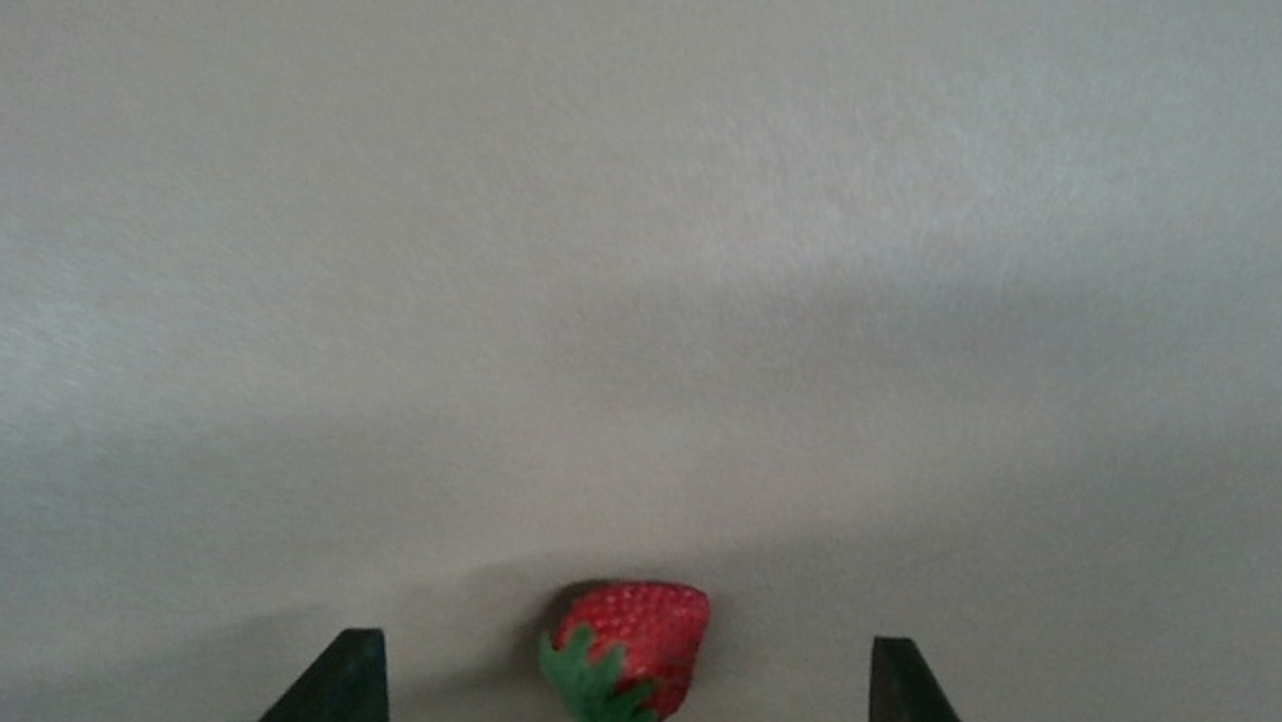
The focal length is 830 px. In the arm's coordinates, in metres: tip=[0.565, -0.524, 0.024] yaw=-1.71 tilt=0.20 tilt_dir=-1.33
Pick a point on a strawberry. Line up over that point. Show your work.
Strawberry: at (627, 657)
Spot straight below the gripper: (627, 676)
Error right in the picture ≈ 0.001 m
Error up in the picture ≈ 0.003 m
Picture right, in the arm's axes = (cos(yaw), sin(yaw)) = (cos(-1.71), sin(-1.71)) = (-0.139, -0.990)
Picture up, in the arm's axes = (-sin(yaw), cos(yaw)) = (0.990, -0.139)
Move = error right · picture right + error up · picture up = 0.001 · (-0.139, -0.990) + 0.003 · (0.990, -0.139) = (0.003, -0.001) m
Goal = tip + move = (0.565, -0.524) + (0.003, -0.001) = (0.568, -0.525) m
Distance to move = √(0.003² + (-0.001)²) = 0.003 m
Already lined up (within 0.02 m)? 0.003 < 0.02, so yes
